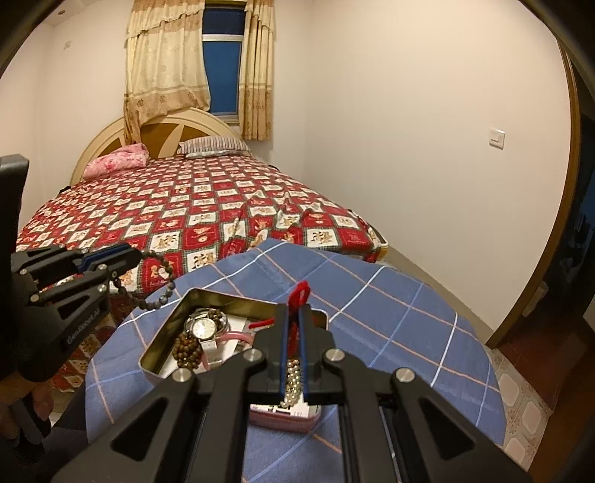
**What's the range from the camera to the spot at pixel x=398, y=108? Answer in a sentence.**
The spot at pixel x=398, y=108 sits about 1.15m away.

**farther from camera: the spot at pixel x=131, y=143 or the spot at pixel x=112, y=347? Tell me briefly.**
The spot at pixel x=131, y=143, I'd say.

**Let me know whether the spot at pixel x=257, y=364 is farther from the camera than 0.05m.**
yes

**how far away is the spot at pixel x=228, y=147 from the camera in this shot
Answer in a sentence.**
The spot at pixel x=228, y=147 sits about 1.72m away.

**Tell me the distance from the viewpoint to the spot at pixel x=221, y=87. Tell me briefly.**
Looks like 1.73m.

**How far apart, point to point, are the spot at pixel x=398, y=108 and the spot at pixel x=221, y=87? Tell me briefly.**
Close to 1.65m.

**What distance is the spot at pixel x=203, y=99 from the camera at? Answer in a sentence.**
The camera is 1.70m from the spot at pixel x=203, y=99.

